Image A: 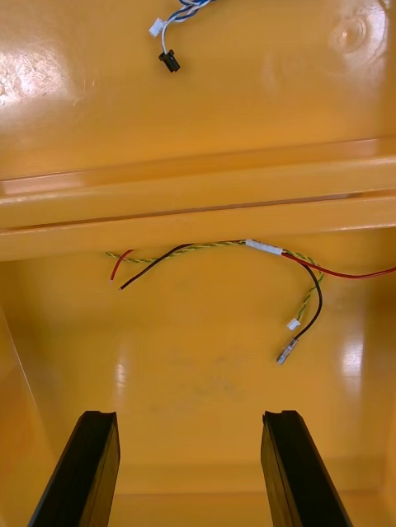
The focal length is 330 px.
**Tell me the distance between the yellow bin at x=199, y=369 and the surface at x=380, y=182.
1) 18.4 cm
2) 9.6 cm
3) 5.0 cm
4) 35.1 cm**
1)

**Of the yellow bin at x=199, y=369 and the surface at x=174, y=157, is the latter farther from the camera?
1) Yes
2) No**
2)

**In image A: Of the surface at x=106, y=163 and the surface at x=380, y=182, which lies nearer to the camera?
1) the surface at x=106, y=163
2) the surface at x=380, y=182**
2)

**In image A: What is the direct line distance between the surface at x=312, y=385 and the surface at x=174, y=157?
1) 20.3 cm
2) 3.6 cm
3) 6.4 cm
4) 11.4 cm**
1)

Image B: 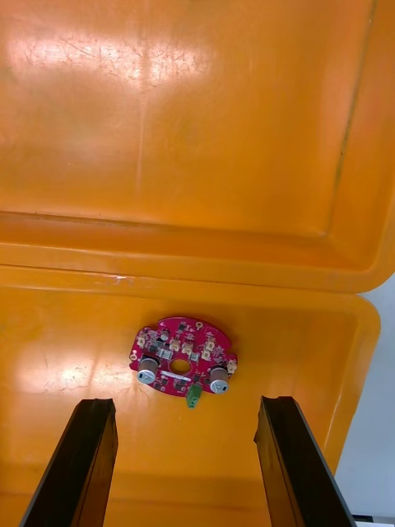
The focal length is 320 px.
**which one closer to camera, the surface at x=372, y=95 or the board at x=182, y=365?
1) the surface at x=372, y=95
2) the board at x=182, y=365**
1)

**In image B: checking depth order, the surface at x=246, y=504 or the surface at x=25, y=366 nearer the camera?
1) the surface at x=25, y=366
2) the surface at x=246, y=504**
1)

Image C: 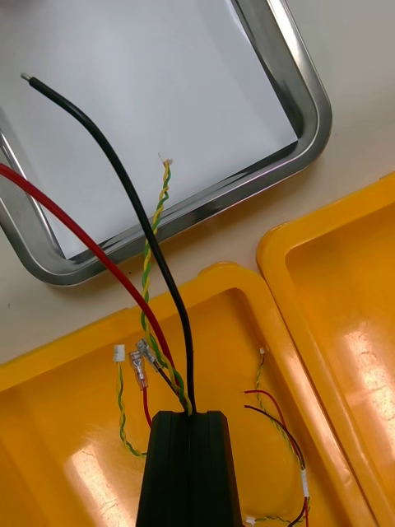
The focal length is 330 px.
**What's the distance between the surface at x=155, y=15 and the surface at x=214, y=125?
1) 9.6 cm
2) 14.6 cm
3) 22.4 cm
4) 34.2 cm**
1)

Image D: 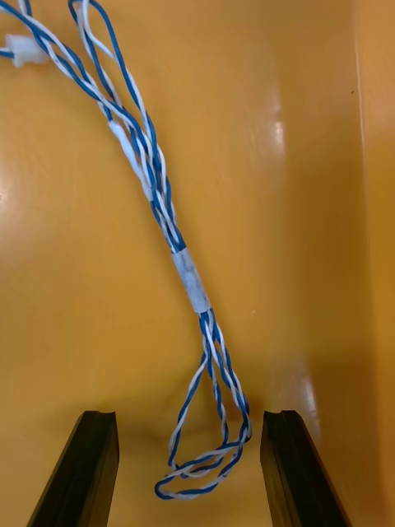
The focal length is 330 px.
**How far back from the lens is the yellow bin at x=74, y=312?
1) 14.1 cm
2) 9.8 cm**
2)

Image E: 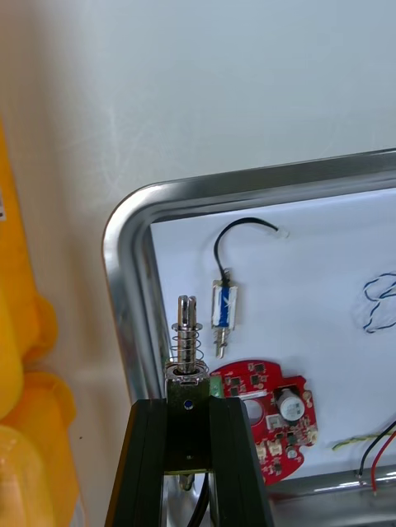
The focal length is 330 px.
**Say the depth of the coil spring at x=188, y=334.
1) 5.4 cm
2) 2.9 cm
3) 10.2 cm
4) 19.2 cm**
3)

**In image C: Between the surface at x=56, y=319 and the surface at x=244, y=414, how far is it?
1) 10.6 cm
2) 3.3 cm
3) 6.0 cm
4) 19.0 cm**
4)

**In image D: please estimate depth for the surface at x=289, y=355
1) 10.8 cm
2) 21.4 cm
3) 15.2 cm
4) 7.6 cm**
1)

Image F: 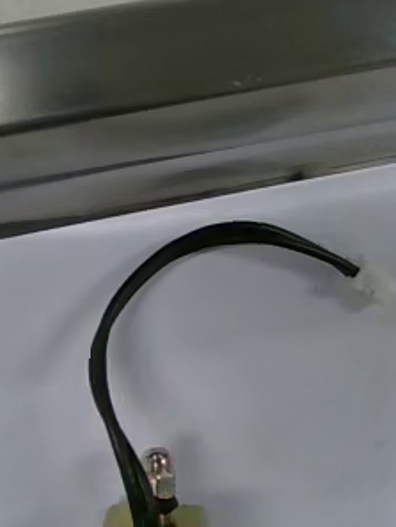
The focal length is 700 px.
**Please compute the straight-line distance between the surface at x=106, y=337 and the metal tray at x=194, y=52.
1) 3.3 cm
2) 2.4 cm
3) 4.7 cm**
3)

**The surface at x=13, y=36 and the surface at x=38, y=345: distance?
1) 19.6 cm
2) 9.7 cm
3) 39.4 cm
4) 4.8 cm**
4)

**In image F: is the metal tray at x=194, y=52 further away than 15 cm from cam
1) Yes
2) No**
2)

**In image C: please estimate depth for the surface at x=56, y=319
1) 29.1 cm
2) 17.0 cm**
1)

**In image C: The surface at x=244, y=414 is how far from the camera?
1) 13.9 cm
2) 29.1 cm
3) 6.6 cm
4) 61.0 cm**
2)

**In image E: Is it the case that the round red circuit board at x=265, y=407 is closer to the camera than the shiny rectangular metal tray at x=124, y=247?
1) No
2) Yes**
1)

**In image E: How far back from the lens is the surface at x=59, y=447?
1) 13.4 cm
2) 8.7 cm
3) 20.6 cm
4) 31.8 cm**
3)

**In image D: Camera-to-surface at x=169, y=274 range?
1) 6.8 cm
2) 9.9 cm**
2)

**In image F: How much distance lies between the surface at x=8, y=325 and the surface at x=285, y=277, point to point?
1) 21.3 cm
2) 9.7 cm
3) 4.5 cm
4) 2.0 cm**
3)

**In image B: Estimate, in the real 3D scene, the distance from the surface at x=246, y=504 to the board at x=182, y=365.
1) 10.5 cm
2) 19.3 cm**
2)

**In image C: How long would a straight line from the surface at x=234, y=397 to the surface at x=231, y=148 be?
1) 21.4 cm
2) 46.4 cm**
1)

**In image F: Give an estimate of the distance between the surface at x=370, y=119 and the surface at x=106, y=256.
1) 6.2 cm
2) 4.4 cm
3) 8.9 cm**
2)

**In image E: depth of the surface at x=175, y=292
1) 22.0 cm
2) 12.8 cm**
1)

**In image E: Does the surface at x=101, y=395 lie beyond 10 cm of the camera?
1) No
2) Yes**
2)

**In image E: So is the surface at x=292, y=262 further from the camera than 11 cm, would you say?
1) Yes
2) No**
1)

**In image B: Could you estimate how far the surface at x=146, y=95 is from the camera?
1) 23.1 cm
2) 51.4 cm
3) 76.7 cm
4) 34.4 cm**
1)

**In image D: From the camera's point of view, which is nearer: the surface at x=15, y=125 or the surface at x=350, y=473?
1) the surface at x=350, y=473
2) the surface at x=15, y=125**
2)

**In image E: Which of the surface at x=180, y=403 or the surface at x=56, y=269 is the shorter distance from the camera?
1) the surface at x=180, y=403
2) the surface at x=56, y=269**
1)

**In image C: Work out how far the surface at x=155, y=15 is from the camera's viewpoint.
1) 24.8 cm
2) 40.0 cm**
1)

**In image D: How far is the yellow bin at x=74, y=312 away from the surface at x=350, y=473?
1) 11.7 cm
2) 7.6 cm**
1)

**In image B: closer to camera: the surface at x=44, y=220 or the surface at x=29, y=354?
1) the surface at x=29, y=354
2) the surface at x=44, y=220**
2)

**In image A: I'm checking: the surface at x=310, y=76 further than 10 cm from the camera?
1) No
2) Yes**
2)

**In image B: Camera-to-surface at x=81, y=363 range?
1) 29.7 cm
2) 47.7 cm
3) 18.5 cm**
1)

